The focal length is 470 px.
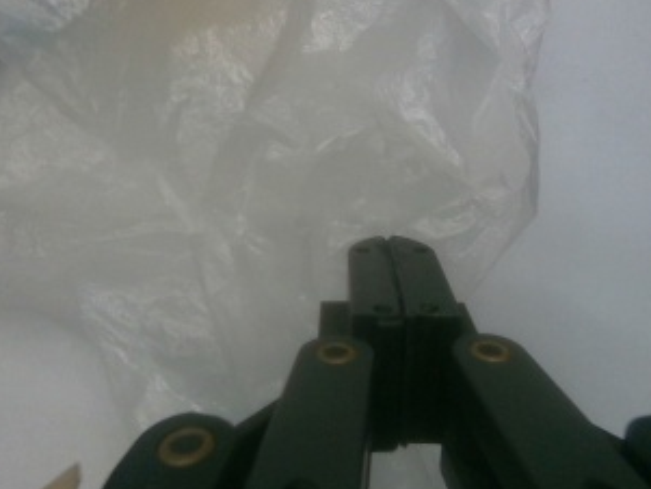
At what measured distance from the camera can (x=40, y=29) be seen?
17.1 cm

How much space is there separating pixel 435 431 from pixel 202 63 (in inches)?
5.90

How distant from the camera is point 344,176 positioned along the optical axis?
160 millimetres

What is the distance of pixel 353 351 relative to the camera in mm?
71

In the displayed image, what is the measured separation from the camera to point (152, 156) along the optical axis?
0.16m

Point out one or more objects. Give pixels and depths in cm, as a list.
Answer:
- bag (245, 169): 16.0 cm

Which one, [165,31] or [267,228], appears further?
[165,31]

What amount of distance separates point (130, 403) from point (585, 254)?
16.8 cm

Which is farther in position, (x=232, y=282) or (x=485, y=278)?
(x=485, y=278)

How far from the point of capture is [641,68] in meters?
0.23

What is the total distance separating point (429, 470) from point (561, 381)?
6.1 cm

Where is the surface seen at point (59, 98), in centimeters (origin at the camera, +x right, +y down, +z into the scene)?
(-9.4, -5.2, 17.0)

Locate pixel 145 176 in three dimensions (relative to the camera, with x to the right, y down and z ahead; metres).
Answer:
(-0.059, -0.023, 0.158)

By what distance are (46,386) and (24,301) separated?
2.8 centimetres

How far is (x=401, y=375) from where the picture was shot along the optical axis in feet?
0.26

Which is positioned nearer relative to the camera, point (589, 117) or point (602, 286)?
point (602, 286)

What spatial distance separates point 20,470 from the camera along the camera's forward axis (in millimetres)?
137

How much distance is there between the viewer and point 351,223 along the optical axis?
15.0 centimetres
